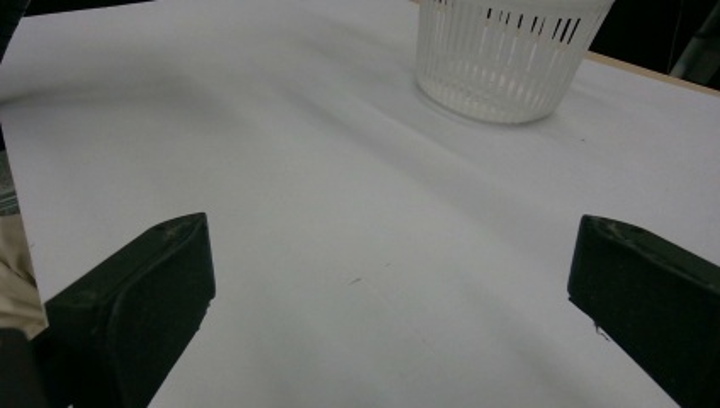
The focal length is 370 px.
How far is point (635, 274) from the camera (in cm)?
7.1
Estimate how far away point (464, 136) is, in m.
0.276
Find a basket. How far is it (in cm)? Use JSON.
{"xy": [501, 48], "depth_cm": 24.9}
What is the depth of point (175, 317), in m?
0.072
